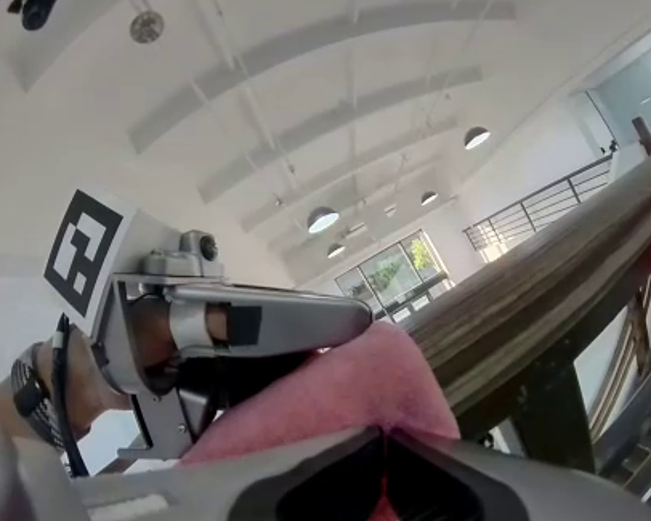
Is it the spot at pixel [547, 204] or the spot at pixel [582, 185] that's farther from the camera? -> That would be the spot at pixel [547, 204].
Which is at a greater distance from the camera, the spot at pixel [602, 371] or the spot at pixel [438, 173]? -> The farther one is the spot at pixel [438, 173].
The spot at pixel [310, 145]: less than 7 m from camera? (yes/no) -> yes
